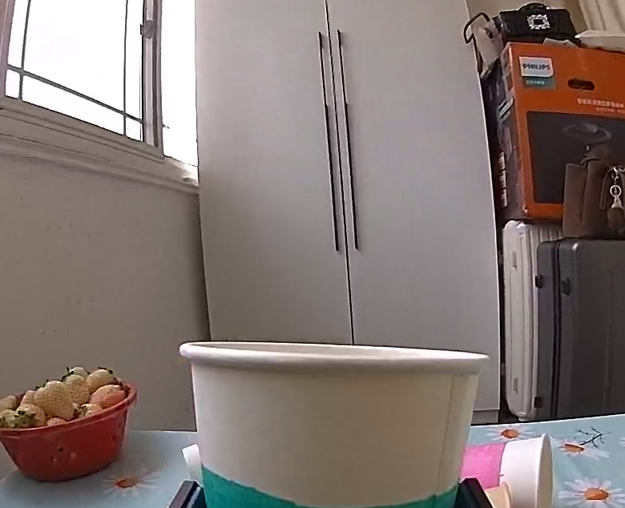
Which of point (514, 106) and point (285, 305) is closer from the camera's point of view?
point (514, 106)

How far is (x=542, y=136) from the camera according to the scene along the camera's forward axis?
4.236 ft

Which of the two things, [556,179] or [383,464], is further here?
[556,179]

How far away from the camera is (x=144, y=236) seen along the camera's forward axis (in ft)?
4.57

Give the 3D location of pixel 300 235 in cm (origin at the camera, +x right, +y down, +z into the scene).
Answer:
(-4.2, -6.2, 168.7)

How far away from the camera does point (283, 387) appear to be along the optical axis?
8.4 centimetres

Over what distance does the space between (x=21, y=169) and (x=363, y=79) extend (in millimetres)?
1162

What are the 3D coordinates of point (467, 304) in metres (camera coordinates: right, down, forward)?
(0.523, 0.156, 1.603)

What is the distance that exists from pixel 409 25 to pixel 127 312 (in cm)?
133.9

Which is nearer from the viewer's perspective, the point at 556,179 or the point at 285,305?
the point at 556,179

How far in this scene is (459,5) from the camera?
1588 millimetres

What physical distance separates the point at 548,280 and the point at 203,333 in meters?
1.17

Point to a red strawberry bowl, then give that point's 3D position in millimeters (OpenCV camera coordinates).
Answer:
(63, 433), at (-244, 162, 410)

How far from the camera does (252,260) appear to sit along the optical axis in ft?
5.62

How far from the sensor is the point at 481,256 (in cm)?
159.5

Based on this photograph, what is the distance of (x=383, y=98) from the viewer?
5.379 feet

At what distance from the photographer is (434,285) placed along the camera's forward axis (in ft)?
5.31
